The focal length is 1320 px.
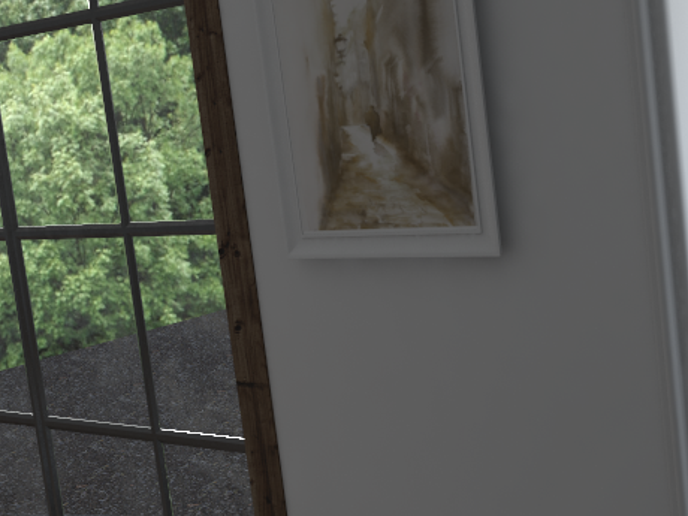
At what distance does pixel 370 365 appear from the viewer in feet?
6.97

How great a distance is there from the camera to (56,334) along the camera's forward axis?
296 centimetres

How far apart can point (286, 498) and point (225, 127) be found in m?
0.65

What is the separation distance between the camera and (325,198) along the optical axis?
2.10 meters

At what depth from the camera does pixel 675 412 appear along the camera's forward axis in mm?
1740

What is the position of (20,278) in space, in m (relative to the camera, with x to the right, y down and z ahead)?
(-0.72, 0.05, 3.00)

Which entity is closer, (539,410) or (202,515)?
(539,410)

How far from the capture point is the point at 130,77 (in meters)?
2.63

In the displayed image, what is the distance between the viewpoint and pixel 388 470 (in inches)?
84.1

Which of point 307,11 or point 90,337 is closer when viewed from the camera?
point 307,11

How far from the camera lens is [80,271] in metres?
2.86

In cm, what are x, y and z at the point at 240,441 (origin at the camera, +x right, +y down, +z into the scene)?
(-20, 36, 259)

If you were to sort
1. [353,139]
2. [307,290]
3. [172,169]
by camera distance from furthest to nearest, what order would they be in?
[172,169], [307,290], [353,139]

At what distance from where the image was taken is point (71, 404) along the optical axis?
297 centimetres

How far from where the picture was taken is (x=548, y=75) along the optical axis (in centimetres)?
180

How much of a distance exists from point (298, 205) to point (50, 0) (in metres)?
0.93

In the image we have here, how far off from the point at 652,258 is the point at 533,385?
0.29m

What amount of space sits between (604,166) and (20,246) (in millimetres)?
1629

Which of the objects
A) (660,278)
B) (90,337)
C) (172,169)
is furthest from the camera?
(90,337)

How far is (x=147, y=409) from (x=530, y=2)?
1359 millimetres

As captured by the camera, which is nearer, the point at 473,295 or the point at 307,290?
the point at 473,295

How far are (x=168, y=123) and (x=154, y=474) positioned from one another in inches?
29.6

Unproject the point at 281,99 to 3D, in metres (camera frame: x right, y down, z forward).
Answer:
(-0.10, -0.25, 2.13)
